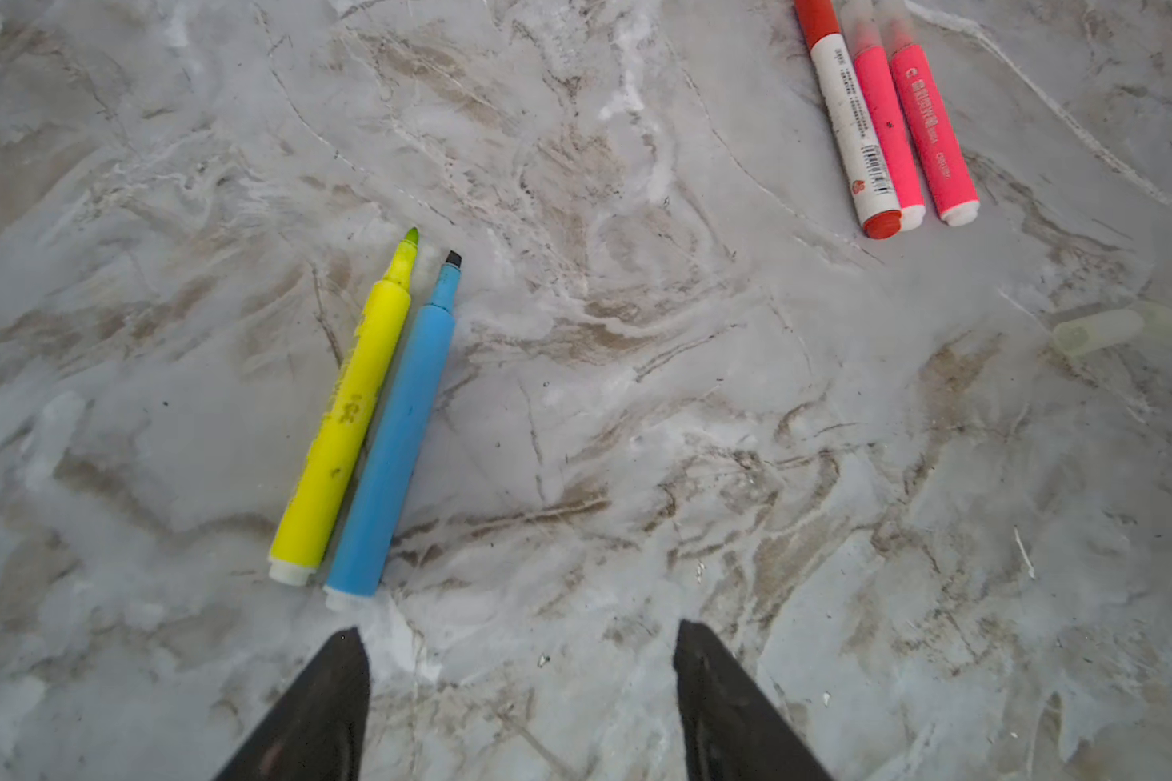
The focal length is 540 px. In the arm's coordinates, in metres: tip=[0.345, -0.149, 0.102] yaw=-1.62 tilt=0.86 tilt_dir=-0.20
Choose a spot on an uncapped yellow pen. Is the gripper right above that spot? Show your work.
Uncapped yellow pen: at (342, 414)
Spot straight below the gripper: (472, 628)
Offset right in the picture ≈ -0.047 m
Offset up in the picture ≈ 0.062 m
Picture right, in the arm's axes = (cos(yaw), sin(yaw)) = (cos(-1.62), sin(-1.62)) = (-0.049, -0.999)
Picture up, in the arm's axes = (-sin(yaw), cos(yaw)) = (0.999, -0.049)
Move = offset right × picture right + offset up × picture up = -0.047 × (-0.049, -0.999) + 0.062 × (0.999, -0.049) = (0.064, 0.044) m
Goal = tip + move = (0.345, -0.149) + (0.064, 0.044) = (0.409, -0.105) m
Length of the move = √(0.064² + 0.044²) = 0.078 m
Lined up (within 0.02 m)? 0.078 ≥ 0.02, so no
